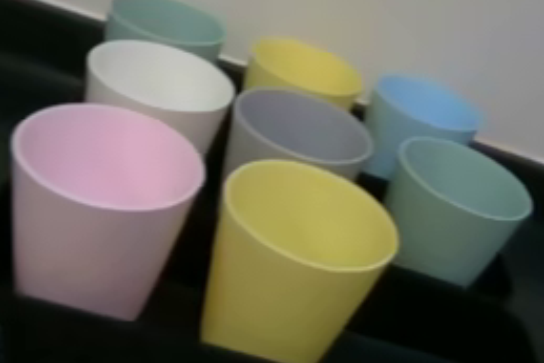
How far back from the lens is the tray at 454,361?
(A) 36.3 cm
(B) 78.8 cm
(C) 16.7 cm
(A)
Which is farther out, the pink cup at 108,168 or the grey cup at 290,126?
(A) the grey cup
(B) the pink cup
(A)
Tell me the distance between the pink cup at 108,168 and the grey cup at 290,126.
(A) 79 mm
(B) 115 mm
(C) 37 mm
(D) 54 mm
(B)
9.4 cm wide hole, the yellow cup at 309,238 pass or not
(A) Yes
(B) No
(A)
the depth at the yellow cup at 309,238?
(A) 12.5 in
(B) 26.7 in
(A)
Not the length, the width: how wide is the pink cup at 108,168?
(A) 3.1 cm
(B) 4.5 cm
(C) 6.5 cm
(C)
